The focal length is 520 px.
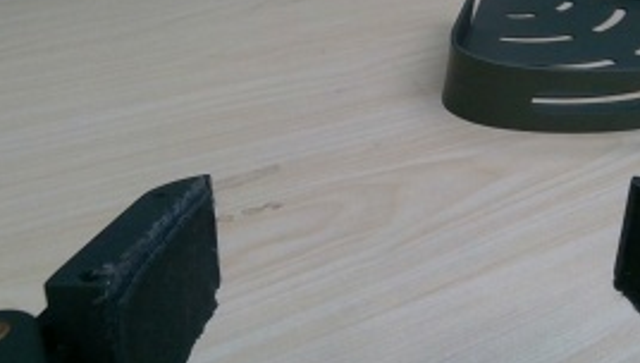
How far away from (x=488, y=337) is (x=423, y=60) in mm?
210

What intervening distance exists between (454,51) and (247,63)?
144 millimetres

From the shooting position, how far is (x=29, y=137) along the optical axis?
0.31 m

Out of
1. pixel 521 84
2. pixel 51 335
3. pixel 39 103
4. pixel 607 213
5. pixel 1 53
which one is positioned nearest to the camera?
pixel 51 335

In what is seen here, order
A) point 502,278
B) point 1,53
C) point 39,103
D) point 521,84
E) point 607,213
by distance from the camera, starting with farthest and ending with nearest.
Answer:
point 1,53 → point 39,103 → point 521,84 → point 607,213 → point 502,278

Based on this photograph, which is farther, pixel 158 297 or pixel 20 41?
pixel 20 41

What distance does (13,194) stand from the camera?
27.2 centimetres

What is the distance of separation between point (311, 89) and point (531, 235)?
0.16 meters

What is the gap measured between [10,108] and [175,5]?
156mm

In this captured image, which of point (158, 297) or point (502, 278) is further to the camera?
point (502, 278)

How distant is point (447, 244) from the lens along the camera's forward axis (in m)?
0.23

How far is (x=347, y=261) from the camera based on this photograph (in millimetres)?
226

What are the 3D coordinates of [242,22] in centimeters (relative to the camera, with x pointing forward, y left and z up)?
(40.3, 5.8, 12.2)

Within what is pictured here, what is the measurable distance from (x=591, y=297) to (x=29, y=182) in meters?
0.27

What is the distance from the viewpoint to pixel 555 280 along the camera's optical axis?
21.0 centimetres

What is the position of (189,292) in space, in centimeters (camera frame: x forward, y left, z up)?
(8.8, 2.1, -1.8)

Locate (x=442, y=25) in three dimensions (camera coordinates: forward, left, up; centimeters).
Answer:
(38.6, -9.4, 11.9)

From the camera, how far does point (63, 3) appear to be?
1.453ft

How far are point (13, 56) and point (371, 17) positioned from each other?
0.26 meters

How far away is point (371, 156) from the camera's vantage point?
27.7 centimetres

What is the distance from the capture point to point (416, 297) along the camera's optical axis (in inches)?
8.26

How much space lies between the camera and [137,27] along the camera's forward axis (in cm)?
40.5

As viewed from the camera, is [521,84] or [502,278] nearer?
[502,278]
